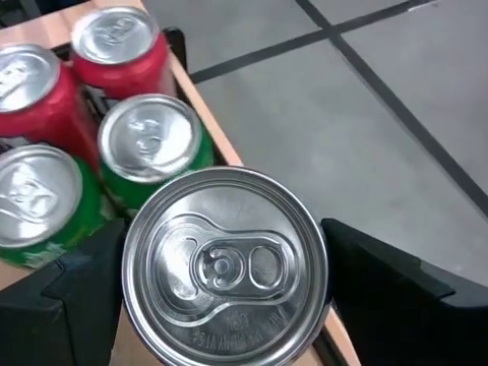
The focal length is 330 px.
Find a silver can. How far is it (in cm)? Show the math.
Position in the image: (224, 263)
Endpoints: (123, 266), (327, 266)
Apparent size = 327 - 123 = 204 px
True size ≈ 5.5 cm
Depth = focal length × true size / apparent size = 330 × 5.5 / 204 = 8.9 cm
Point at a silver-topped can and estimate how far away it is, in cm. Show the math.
Position in the image: (155, 141)
Endpoints: (101, 174), (196, 114)
Apparent size = √((196 - 101)² + (174 - 114)²) = 112 px
True size ≈ 6.0 cm
Depth = focal length × true size / apparent size = 330 × 6.0 / 112 = 17.7 cm
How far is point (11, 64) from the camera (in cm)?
20.0
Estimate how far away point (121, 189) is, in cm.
17.4
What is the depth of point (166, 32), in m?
0.538
